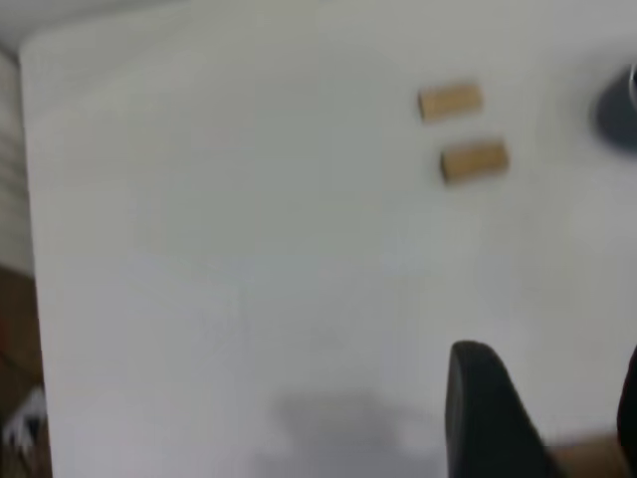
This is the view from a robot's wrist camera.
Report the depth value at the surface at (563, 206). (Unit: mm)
616 millimetres

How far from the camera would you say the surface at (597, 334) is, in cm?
58.1 centimetres

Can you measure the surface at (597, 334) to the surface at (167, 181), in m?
0.464 metres

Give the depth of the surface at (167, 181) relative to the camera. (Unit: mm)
667 millimetres

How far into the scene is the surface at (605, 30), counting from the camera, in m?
0.658 metres

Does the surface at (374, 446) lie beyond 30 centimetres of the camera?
yes

